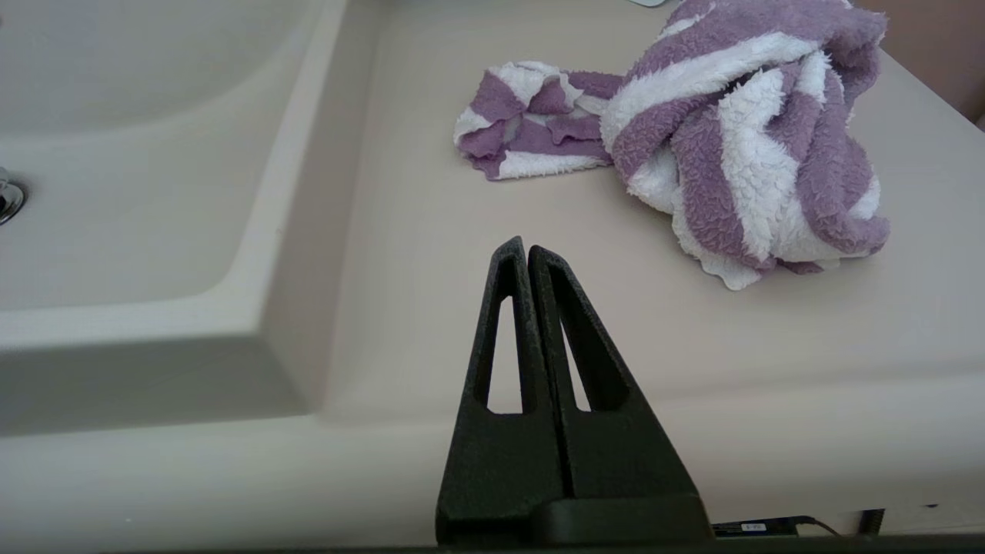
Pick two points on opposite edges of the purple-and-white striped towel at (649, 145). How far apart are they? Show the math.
True span ≈ 18.9 cm
Opposite edges: (459, 148), (856, 142)
Apparent span = sqrt((856 - 459)^2 + (148 - 142)^2) = 397 px
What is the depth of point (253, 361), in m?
0.167
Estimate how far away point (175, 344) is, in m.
0.157
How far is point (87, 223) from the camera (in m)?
0.322
